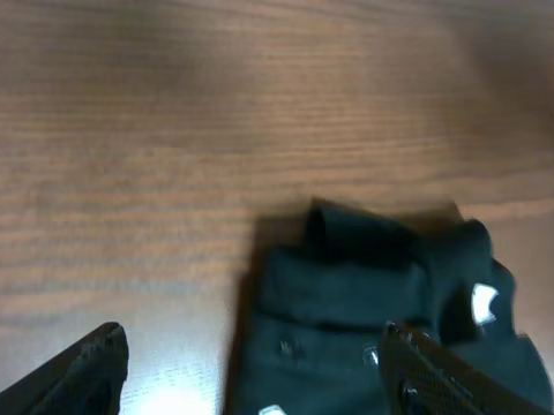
### Am I right that the spot at pixel (389, 63) is closer to the camera than the spot at pixel (390, 370), or not?
(a) Yes (b) No
(b)

### Tell me the distance from the viewpoint to the spot at pixel (440, 249).
(a) 991 mm (b) 274 mm (c) 144 mm (d) 521 mm
(b)

### What's the depth to the spot at pixel (122, 85)?
(a) 367 mm (b) 156 mm (c) 239 mm
(c)

### Which is nearest the camera out of the spot at pixel (260, 225) and the spot at pixel (91, 106)?
(a) the spot at pixel (260, 225) (b) the spot at pixel (91, 106)
(b)

### What distance separates the spot at pixel (360, 87) from the camera?
(a) 61 mm (b) 105 mm (c) 312 mm (d) 181 mm
(c)

### Work out how far the spot at pixel (91, 106) is from the spot at pixel (389, 63).
(a) 240 mm (b) 399 mm
(a)

